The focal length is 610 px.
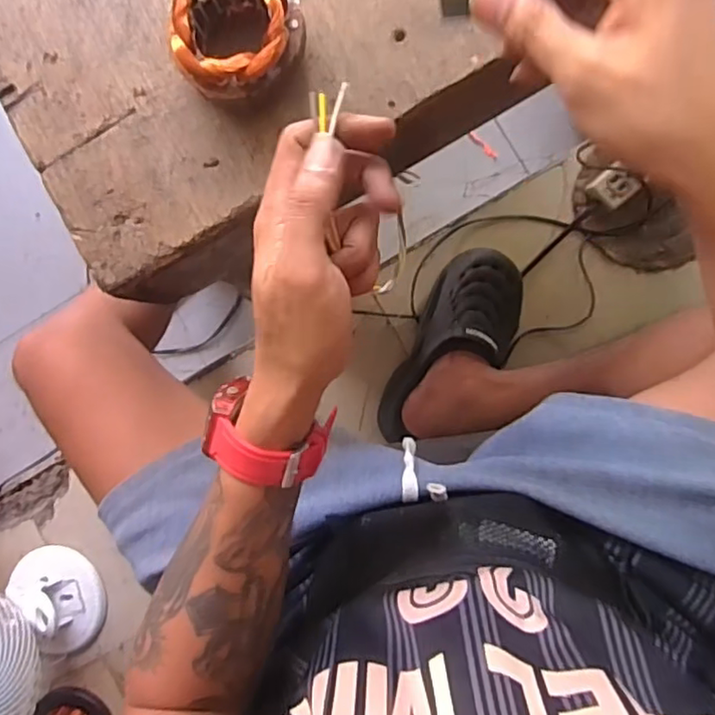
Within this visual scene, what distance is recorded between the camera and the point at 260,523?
335 mm

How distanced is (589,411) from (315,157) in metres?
0.331

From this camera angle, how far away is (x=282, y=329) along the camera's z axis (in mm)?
282

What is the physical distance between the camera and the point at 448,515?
43.9cm

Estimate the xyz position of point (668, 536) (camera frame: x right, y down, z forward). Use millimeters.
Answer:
(211, 122, 454)

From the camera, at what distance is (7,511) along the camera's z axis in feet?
3.024

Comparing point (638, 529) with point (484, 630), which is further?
point (638, 529)

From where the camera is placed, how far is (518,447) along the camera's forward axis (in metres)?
0.516

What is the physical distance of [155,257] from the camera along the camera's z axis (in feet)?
1.193

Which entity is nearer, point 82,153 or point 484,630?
point 484,630

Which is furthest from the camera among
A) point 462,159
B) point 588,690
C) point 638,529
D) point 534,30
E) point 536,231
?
point 462,159

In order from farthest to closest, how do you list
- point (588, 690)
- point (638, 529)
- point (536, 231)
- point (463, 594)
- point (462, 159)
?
point (462, 159)
point (536, 231)
point (638, 529)
point (463, 594)
point (588, 690)

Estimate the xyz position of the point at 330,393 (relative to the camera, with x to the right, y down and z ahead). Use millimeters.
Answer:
(-40, 49, 856)

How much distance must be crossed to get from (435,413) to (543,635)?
35.6cm

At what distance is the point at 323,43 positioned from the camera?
13.89 inches

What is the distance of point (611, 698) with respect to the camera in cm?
31.3

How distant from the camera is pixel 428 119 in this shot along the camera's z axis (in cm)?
43.7

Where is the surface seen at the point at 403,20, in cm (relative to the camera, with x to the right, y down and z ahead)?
(2.6, -19.5, 35.2)

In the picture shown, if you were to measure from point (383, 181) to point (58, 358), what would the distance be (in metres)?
0.391

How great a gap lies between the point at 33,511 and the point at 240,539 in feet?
2.414

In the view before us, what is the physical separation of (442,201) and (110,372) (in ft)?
2.075

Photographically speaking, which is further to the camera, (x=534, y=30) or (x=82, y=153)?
(x=82, y=153)
